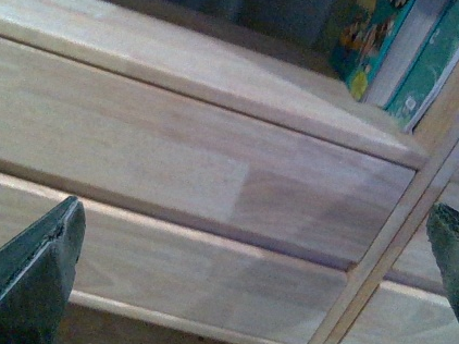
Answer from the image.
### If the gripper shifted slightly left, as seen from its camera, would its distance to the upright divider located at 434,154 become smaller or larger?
Larger.

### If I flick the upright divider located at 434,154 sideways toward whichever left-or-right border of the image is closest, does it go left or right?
Right.

